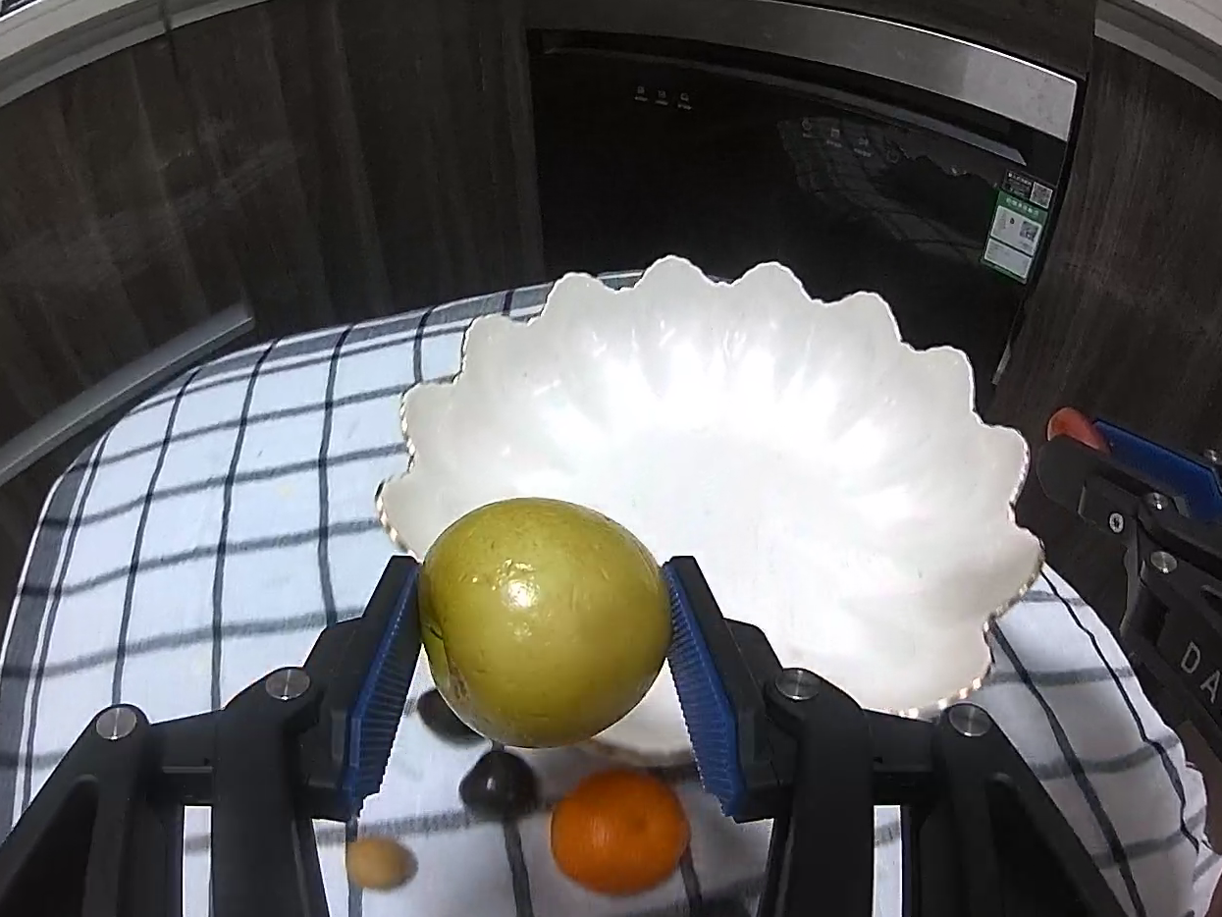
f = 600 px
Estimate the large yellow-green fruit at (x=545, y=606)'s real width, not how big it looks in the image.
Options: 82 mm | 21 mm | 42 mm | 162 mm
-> 42 mm
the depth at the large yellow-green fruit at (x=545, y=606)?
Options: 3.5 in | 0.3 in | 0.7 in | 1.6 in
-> 3.5 in
